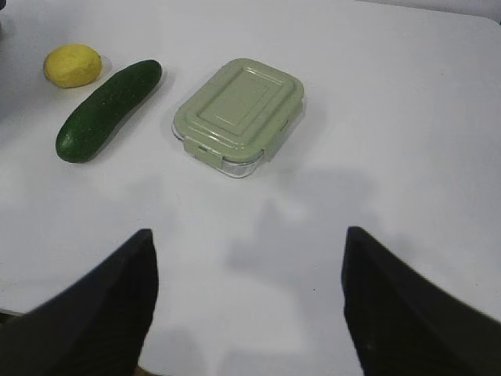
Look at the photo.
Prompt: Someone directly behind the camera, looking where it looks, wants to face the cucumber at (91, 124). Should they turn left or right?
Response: Left.

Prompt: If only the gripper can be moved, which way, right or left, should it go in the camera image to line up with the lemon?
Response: Left.

